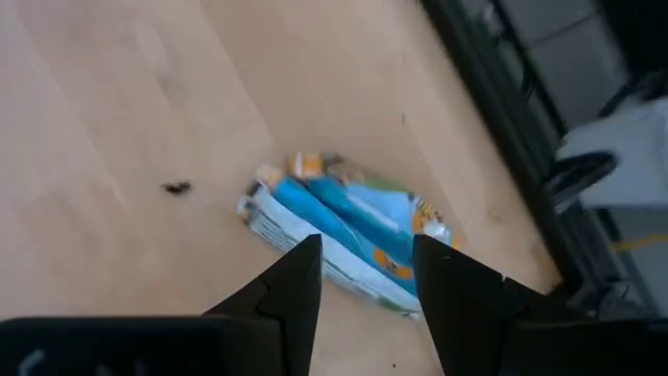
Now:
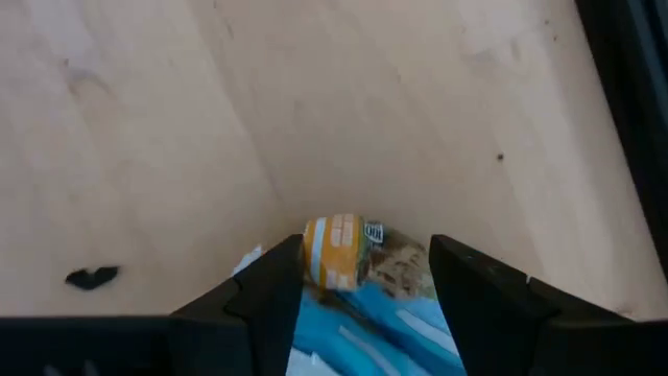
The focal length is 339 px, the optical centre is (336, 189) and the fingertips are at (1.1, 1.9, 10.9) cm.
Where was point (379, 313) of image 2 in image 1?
[335, 196]
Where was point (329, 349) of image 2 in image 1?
[307, 206]
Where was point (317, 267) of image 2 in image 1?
[299, 169]
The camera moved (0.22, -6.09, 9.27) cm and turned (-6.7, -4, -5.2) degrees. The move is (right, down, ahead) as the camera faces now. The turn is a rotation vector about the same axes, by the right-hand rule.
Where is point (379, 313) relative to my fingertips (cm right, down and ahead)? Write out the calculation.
In image 1: (335, 196)
Lens distortion: small
Without the rotation = (335, 196) rotated by (6.7, 4, 5.2) degrees = (360, 157)
Parallax in y = 157 - 313 = -156 px
Pixels from centre = 157 - 189 = -32 px
Depth = (focal length * move down - pixels from centre * move ahead) / parallax = (339 * (-6.09) - (-32) * 9.27) / (-156) = (-2064.51 - (-296.64)) / (-156) = -1767.87 / (-156) = 11.3 cm
Right of the camera = (x - centre x) * depth / focal length = (379 - 336) * 11.3 / 339 = 1.4 cm
Down from the camera = (y - centre y) * depth / focal length = (313 - 189) * 11.3 / 339 = 4.1 cm
From the fingertips = (right, down, depth) - fingertips = (1.4, 4.1, 11.3) - (1.1, 1.9, 10.9) = (0.3, 2.2, 0.4) cm
Is that point where the fingertips would close? no
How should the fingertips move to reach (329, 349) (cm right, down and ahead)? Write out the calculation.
In image 1: (307, 206)
Lens distortion: small
Without the rotation = (307, 206) rotated by (6.7, 4, 5.2) degrees = (331, 165)
Parallax in y = 165 - 349 = -184 px
Pixels from centre = 165 - 189 = -24 px
Depth = (focal length * move down - pixels from centre * move ahead) / parallax = (339 * (-6.09) - (-24) * 9.27) / (-184) = (-2064.51 - (-222.48)) / (-184) = -1842.03 / (-184) = 10.0 cm
Right of the camera = (x - centre x) * depth / focal length = (329 - 336) * 10.0 / 339 = -0.2 cm
Down from the camera = (y - centre y) * depth / focal length = (349 - 189) * 10.0 / 339 = 4.7 cm
From the fingertips = (right, down, depth) - fingertips = (-0.2, 4.7, 10.0) - (1.1, 1.9, 10.9) = (-1.3, 2.8, -0.9) cm
Is that point where the fingertips would close? no
